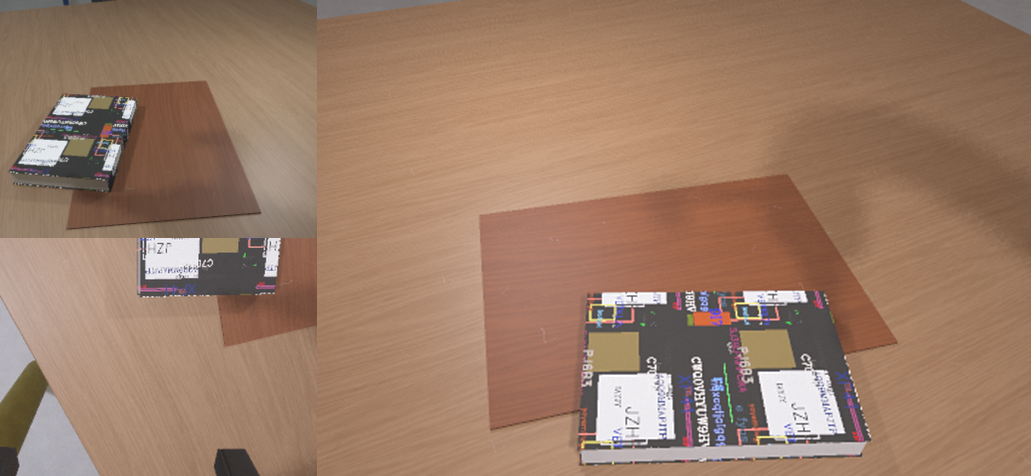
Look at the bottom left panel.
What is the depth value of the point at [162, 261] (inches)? 14.0 inches.
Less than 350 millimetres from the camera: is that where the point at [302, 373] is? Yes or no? No.
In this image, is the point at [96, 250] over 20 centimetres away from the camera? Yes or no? Yes.
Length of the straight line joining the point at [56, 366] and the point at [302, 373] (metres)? 0.312 metres.
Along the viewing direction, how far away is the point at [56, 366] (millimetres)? 393 millimetres.
